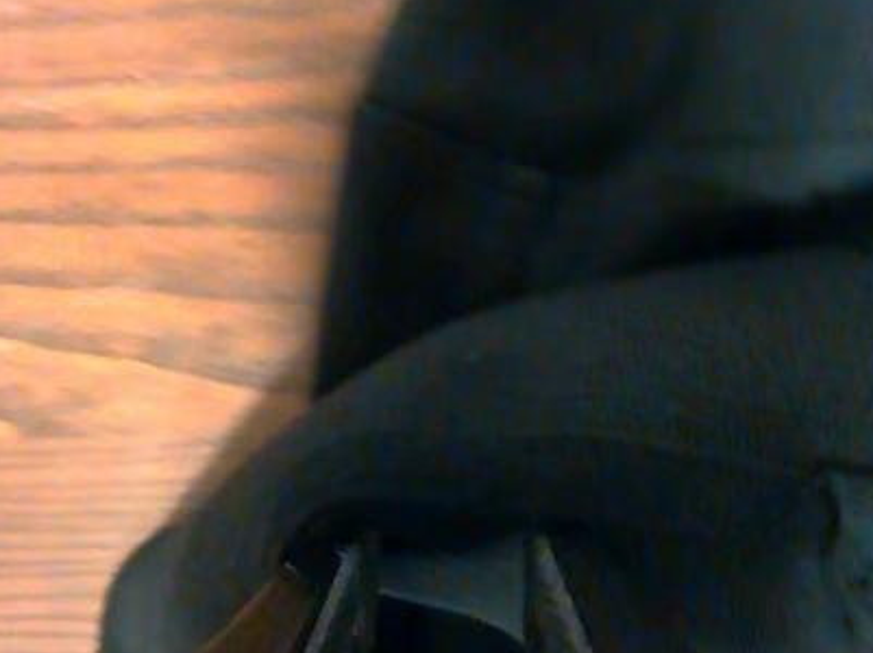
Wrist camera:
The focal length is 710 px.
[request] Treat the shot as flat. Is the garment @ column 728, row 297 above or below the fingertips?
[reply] above
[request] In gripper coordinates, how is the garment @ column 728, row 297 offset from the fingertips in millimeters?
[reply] right by 52 millimetres; up by 14 millimetres; forward by 41 millimetres
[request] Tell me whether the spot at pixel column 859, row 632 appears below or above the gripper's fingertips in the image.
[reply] below
